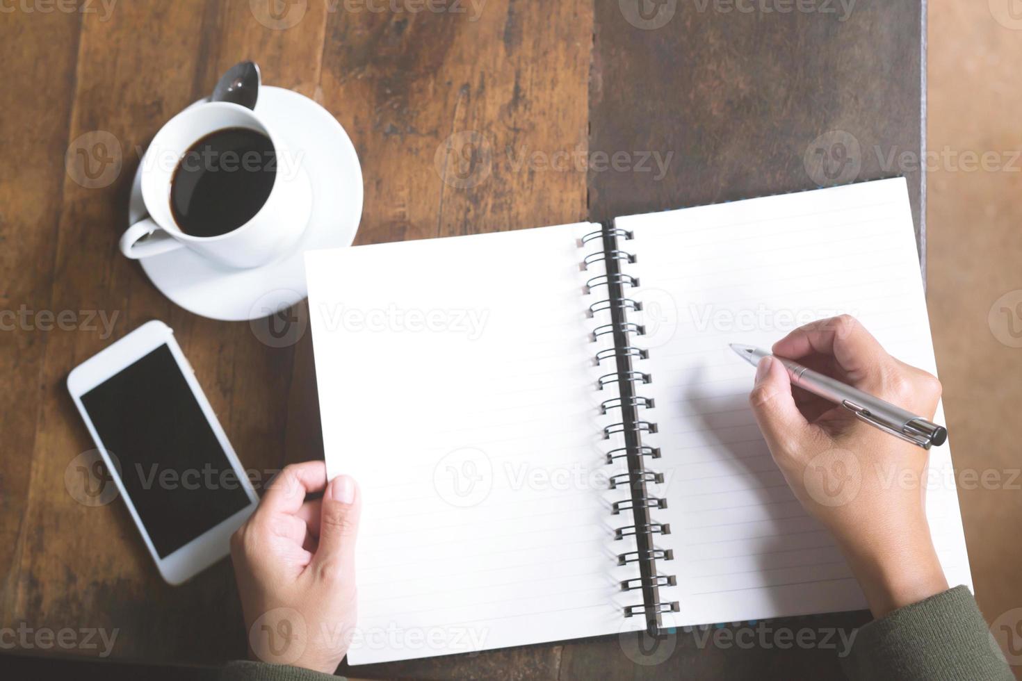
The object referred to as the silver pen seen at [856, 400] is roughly 5 inches long.
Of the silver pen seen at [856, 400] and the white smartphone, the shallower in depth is the silver pen.
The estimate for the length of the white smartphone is 6 inches.
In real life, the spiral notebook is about 14 inches long.
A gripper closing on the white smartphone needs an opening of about 3 inches.
